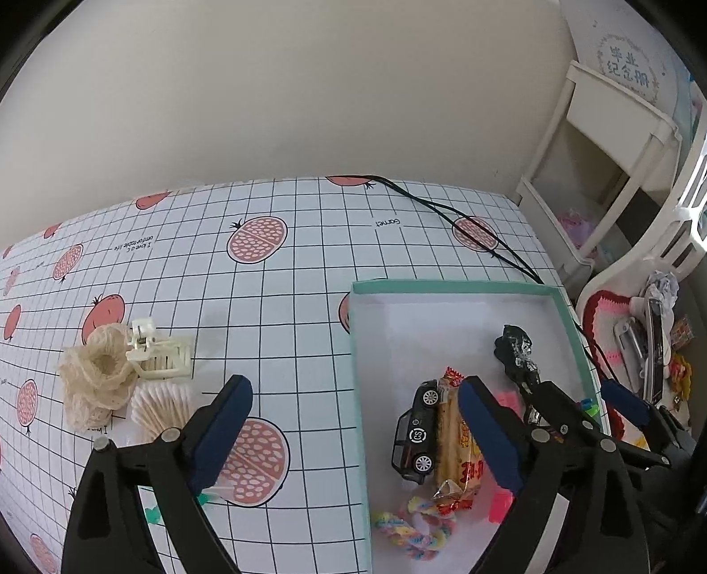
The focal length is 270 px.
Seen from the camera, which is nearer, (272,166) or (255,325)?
(255,325)

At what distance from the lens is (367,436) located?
17.5cm

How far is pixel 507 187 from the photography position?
1.505 feet

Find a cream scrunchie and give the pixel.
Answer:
[94, 376]

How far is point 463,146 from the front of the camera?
39.7cm

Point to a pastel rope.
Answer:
(413,530)

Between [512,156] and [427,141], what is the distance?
173 mm

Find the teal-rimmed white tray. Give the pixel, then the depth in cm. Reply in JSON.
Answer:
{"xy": [444, 286], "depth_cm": 23.0}

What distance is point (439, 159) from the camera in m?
0.419

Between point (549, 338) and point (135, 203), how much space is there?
567 millimetres

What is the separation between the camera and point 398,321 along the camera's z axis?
0.229m

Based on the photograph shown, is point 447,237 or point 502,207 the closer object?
point 447,237

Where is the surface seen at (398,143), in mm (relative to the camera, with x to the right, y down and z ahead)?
(72, -232, 396)

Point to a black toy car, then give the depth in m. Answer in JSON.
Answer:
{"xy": [415, 436], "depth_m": 0.150}

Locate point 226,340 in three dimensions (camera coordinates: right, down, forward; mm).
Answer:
(-106, 43, 208)

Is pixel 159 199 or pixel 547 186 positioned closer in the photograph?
pixel 159 199

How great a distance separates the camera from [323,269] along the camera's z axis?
25.9 cm

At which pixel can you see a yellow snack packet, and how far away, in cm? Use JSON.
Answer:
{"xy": [457, 443], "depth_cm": 14.7}

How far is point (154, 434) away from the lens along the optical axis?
0.415ft

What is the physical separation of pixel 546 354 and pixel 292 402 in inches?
9.71

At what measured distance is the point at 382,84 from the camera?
311mm

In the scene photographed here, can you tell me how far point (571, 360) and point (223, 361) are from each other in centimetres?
33.1
